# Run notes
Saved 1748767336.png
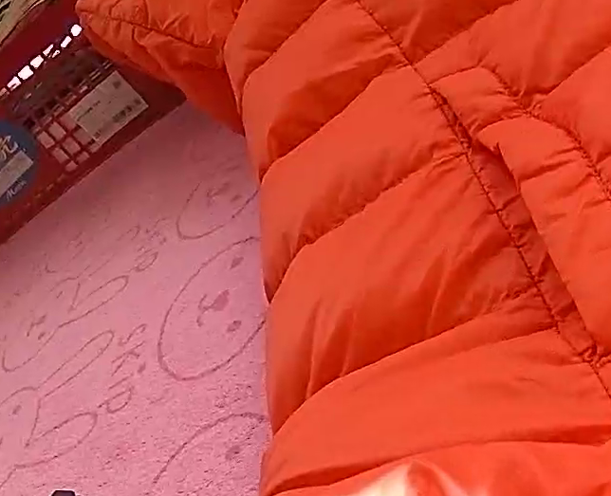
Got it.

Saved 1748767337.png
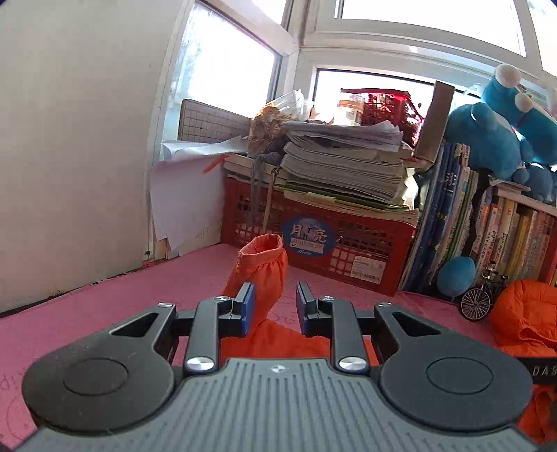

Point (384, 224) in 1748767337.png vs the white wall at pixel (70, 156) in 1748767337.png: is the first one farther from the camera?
yes

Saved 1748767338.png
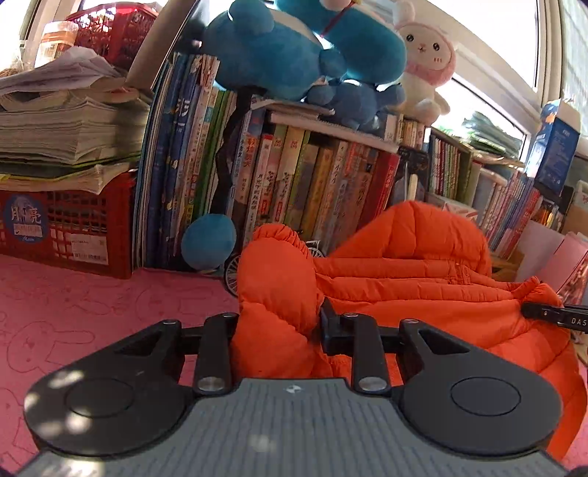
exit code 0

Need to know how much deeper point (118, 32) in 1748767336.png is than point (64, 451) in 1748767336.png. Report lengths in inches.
My estimate is 3.8 in.

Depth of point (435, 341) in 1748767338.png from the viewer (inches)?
That's 3.1 in.

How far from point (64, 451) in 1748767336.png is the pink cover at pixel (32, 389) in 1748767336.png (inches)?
Best guess: 3.0 in.

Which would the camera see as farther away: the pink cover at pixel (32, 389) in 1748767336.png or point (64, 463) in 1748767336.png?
The pink cover at pixel (32, 389) in 1748767336.png sits farther back.

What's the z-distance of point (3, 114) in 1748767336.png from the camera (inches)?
I'd say 22.6 in.

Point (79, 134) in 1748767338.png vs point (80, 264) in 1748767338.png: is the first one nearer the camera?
yes

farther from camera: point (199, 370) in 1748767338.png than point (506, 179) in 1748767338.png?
no

